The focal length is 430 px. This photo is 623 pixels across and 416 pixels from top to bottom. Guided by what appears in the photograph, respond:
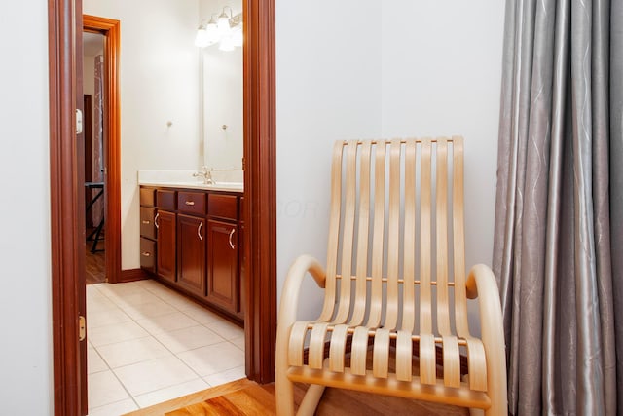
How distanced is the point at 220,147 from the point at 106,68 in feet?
3.66

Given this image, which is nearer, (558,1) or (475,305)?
(558,1)

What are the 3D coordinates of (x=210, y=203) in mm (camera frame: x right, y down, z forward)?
(-608, -29, 2590)

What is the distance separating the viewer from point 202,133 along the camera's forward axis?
3900 mm

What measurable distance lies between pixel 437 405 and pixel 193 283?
178 cm

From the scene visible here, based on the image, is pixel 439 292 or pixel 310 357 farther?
pixel 439 292

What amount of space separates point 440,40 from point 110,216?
2.86 metres

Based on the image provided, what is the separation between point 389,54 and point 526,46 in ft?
2.77

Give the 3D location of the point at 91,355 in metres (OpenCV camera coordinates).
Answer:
(-1.07, 0.71, 2.07)

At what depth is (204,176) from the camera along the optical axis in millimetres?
3664

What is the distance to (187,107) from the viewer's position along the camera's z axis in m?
3.88

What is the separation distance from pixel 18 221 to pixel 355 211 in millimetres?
1175

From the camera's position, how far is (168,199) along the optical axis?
3152 millimetres

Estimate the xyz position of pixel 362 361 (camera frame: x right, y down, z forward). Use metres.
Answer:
(0.14, 0.41, 1.15)

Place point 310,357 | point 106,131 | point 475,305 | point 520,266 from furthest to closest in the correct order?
1. point 106,131
2. point 475,305
3. point 520,266
4. point 310,357

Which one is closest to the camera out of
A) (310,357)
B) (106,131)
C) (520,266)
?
(310,357)

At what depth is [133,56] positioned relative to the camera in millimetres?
3592

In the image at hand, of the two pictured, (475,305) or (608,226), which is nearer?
(608,226)

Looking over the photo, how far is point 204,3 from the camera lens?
12.2 feet

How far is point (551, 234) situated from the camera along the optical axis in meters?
1.38

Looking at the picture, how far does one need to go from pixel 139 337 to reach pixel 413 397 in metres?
1.69

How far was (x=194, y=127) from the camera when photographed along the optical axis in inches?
155

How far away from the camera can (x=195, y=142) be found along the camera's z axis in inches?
155
